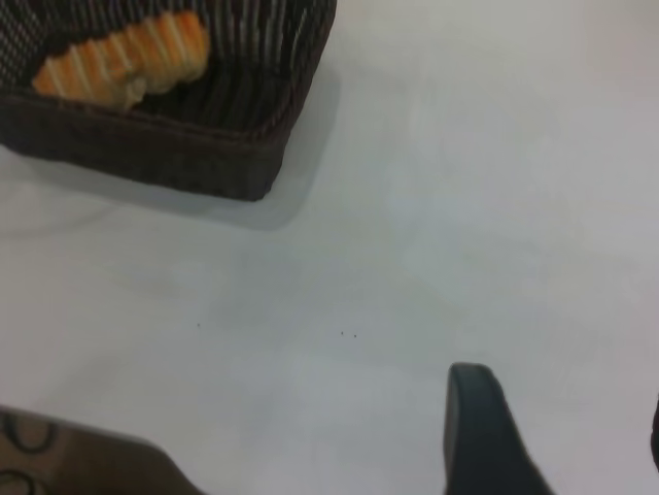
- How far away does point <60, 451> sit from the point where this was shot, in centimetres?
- 41.7 centimetres
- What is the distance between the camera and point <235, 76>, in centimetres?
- 57.0 centimetres
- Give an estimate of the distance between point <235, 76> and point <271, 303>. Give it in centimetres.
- 22.5 centimetres
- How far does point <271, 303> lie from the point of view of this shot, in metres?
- 0.470 metres
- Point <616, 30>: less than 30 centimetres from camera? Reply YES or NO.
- NO
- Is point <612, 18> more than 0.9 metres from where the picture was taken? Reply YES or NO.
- NO
